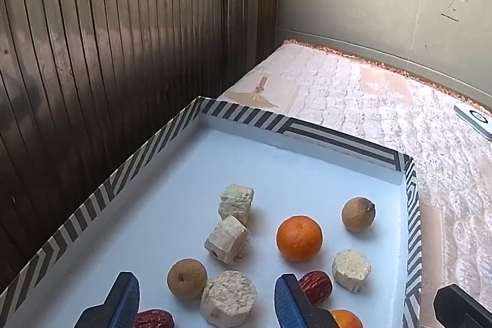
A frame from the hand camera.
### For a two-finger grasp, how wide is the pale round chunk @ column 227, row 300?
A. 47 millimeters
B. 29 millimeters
B

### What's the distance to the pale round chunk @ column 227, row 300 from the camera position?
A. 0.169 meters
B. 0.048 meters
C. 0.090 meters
A

